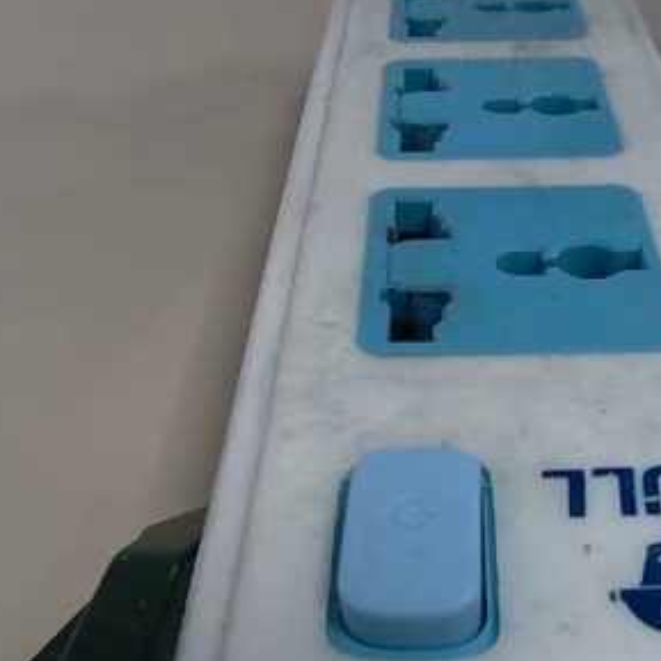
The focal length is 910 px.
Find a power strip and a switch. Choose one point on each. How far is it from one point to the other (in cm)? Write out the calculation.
Power strip: pixel (552, 652), depth ≈ 6.5 cm
Switch: pixel (410, 554), depth ≈ 6.7 cm
Gap in the image plane ≈ 1.2 cm
Depth gap = 6.7 − 6.5 = 0.2 cm
Straight-line distance = √(gap in the image plane² + depth gap²) = √(1.2² + 0.2²) = 1.2 cm
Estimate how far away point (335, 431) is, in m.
0.080
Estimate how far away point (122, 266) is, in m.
0.142
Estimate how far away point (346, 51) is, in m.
0.145
